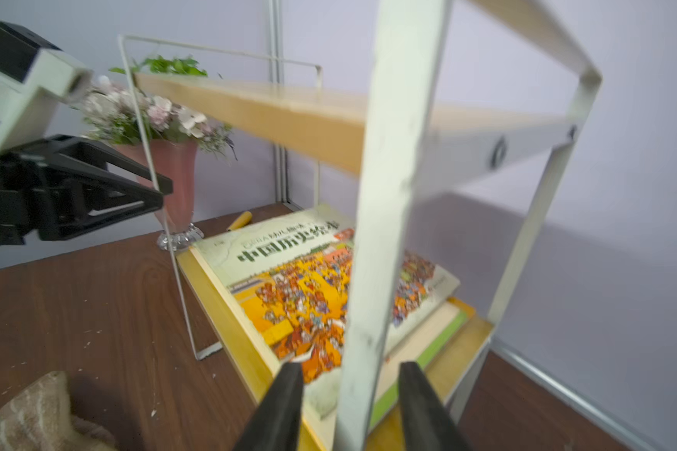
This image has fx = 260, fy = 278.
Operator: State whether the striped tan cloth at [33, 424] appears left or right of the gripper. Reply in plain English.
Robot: Easy: left.
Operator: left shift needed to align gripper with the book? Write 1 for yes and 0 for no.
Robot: 1
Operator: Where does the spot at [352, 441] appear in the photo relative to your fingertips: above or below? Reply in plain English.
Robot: In the photo, the spot at [352, 441] is below the fingertips.
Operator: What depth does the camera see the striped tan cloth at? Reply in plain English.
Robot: Looks like 11.2 inches.
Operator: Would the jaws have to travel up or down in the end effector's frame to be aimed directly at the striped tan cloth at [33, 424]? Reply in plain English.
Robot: Shift down.
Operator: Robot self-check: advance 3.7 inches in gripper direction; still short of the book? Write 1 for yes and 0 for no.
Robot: 1
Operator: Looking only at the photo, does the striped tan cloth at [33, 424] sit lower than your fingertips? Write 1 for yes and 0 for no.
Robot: 1.
